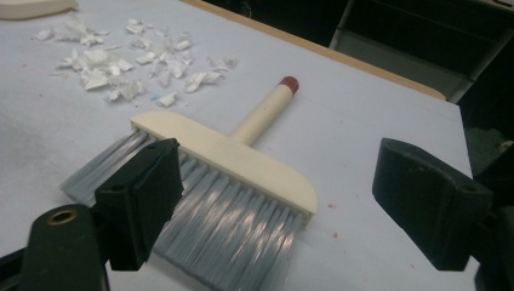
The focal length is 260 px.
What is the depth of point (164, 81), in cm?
29.5
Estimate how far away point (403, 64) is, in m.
1.534
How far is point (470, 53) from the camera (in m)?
1.358
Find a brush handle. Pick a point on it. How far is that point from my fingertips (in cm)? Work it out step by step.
Where the fingertips would meet: at (277, 160), depth ≈ 11.2 cm
Brush handle: at (272, 106), depth ≈ 27.6 cm
Ahead = object depth − fingertip depth = 27.6 − 11.2 = 16.4 cm
Right of the fingertips ≈ 0.7 cm
Down from the fingertips ≈ -4.7 cm
Total distance = √(ahead² + right² + down²) = √(16.4² + 0.7² + (-4.7)²) = 17.1 cm
